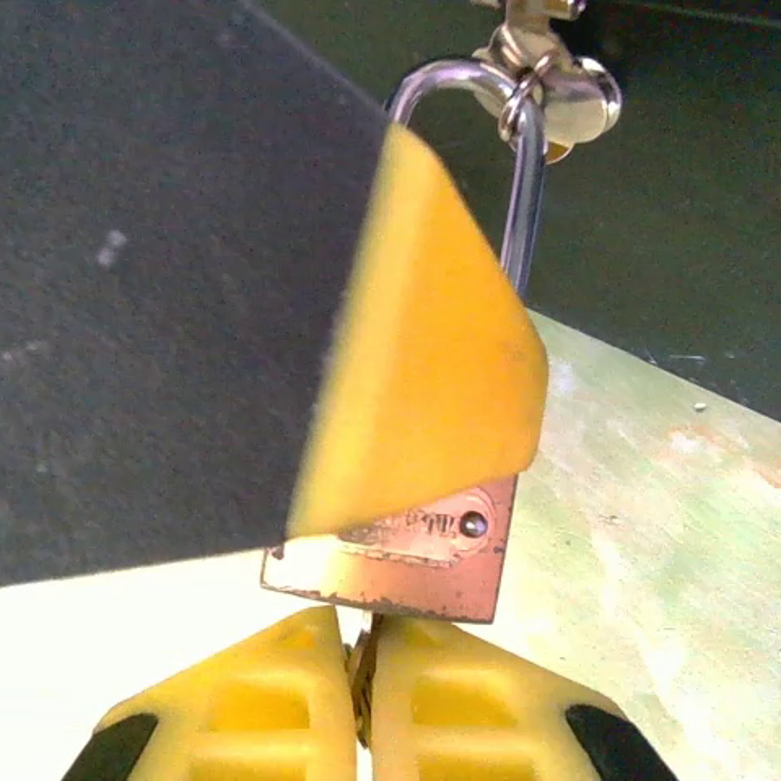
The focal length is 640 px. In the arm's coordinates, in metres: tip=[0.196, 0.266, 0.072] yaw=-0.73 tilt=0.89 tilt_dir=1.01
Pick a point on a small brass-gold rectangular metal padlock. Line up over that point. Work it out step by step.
Small brass-gold rectangular metal padlock: pixel (405, 571)
Spot straight below the gripper: (361, 639)
Error right in the picture ≈ 0.010 m
Error up in the picture ≈ 0.006 m
Picture right, in the arm's axes = (cos(yaw), sin(yaw)) = (cos(-0.73), sin(-0.73)) = (0.745, -0.667)
Picture up, in the arm's axes = (-sin(yaw), cos(yaw)) = (0.667, 0.745)
Move = error right × picture right + error up × picture up = 0.010 × (0.745, -0.667) + 0.006 × (0.667, 0.745) = (0.011, -0.002) m
New position = tip + move = (0.196, 0.266) + (0.011, -0.002) = (0.207, 0.264) m
Length of the move = √(0.011² + (-0.002)²) = 0.011 m
Lined up before the move (within 0.02 m)? 0.011 < 0.02, so yes
